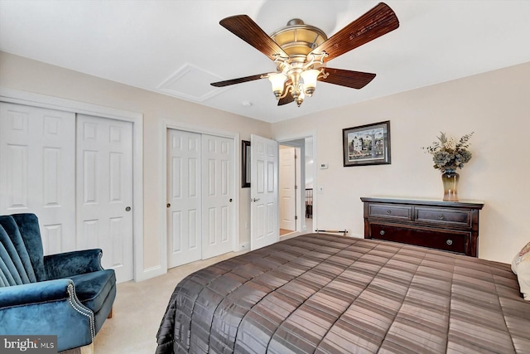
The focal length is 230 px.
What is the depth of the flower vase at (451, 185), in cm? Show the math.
Endpoints: (450, 170), (449, 201)
Real size ~ 32.7 cm
Size in pixels = sqrt((450 - 449)**2 + (201 - 170)**2) = 31 px
Depth = focal length * real size / size in pixels = 230 * 32.7 / 31 = 242.6 cm
